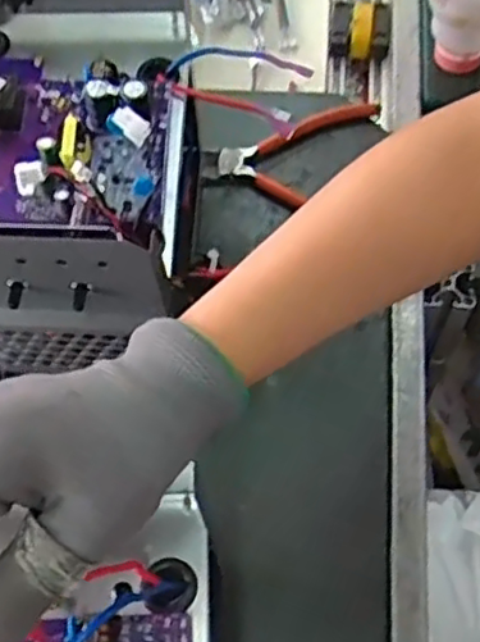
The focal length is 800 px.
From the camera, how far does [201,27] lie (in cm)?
79.2

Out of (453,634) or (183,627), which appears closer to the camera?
(183,627)

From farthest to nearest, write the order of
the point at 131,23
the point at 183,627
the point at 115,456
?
the point at 131,23 → the point at 183,627 → the point at 115,456

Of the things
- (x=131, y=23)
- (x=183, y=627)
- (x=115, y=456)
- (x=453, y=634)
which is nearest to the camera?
(x=115, y=456)

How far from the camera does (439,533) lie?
2.035 ft

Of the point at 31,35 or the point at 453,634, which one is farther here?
the point at 453,634

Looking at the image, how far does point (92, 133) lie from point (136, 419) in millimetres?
238

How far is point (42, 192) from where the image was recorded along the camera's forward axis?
0.447 metres

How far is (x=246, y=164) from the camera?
2.035 feet

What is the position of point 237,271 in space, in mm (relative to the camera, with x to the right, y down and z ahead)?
(-1, -21, 340)

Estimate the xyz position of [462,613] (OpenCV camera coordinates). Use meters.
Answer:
(0.166, 0.218, 0.595)

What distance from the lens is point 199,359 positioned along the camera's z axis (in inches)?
11.81

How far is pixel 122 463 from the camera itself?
0.914 feet

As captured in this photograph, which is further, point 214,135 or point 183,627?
point 214,135

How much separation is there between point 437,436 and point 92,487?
785 millimetres

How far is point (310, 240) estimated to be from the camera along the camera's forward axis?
0.330 m

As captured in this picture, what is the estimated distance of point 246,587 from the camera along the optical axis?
48.5cm

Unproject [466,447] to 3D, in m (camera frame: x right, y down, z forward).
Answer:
(0.276, 0.155, 0.982)

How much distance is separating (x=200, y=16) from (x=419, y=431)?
1.540ft

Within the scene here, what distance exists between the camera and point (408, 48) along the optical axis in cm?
66.4

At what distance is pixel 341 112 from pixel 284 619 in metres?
0.382

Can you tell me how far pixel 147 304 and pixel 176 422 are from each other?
0.456 feet

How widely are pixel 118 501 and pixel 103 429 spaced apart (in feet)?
0.086
